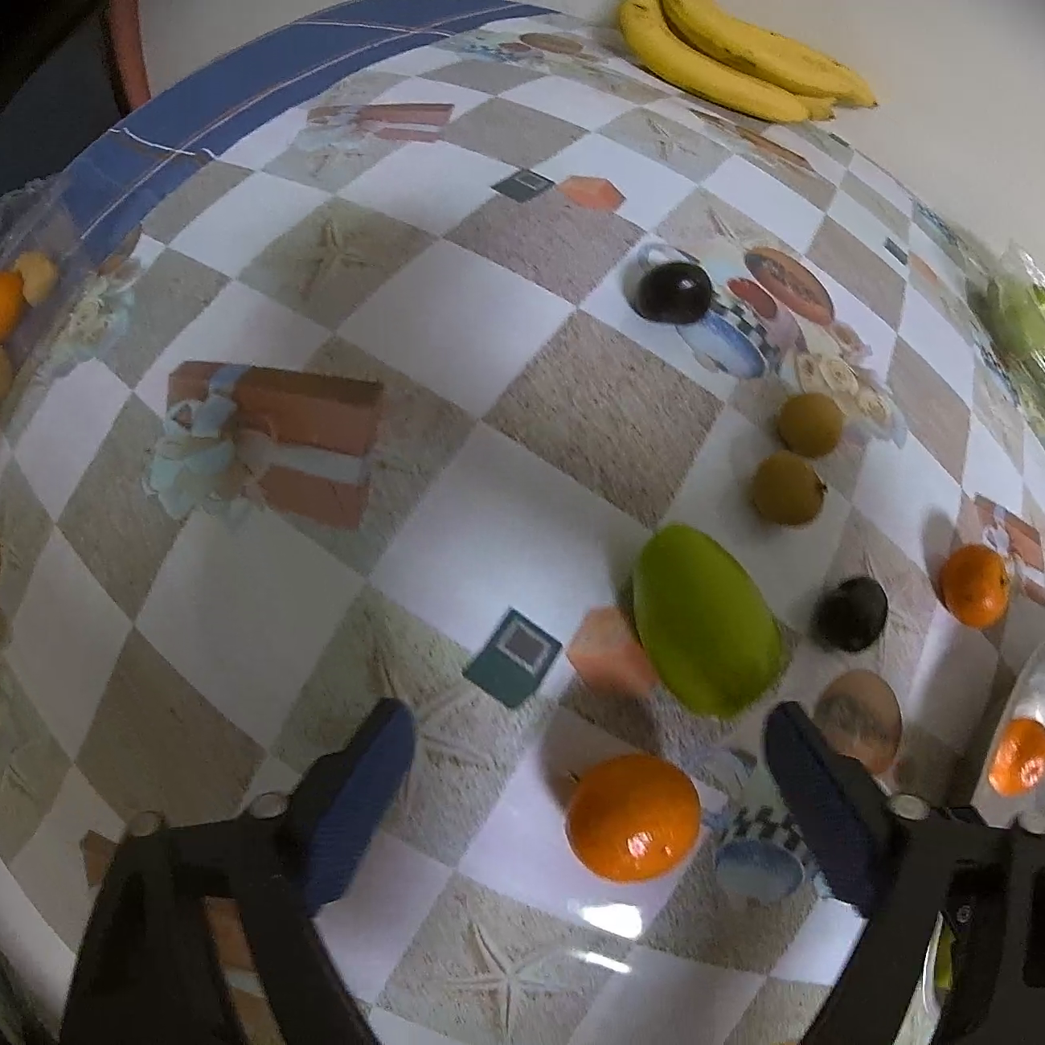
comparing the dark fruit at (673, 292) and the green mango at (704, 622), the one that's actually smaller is the dark fruit.
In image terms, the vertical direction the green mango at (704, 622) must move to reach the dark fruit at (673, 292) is up.
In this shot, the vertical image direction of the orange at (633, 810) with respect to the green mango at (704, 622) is down.
